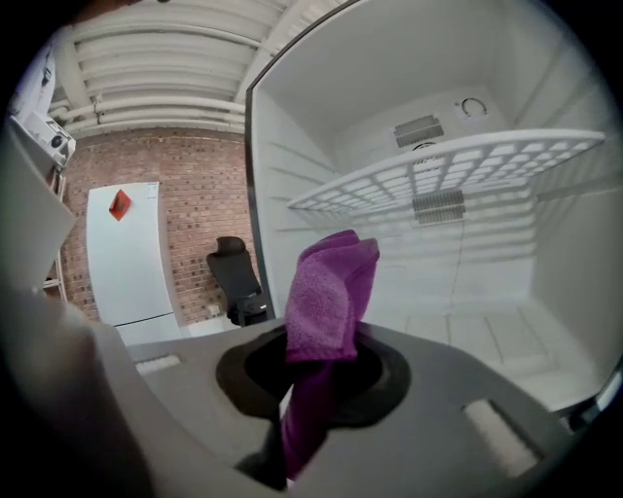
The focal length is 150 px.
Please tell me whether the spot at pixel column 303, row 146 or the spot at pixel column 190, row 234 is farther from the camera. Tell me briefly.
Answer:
The farther one is the spot at pixel column 190, row 234.
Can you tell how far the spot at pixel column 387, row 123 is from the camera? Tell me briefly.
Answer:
I'd say 217 millimeters.
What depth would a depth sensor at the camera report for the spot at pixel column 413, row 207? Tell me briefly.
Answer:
It's roughly 228 millimeters from the lens.
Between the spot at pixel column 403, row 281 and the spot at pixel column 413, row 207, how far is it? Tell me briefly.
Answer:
~138 millimeters
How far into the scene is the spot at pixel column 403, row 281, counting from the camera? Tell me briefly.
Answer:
Maybe 253 millimeters.
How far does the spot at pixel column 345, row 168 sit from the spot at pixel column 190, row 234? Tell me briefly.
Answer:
It's about 1526 millimeters.
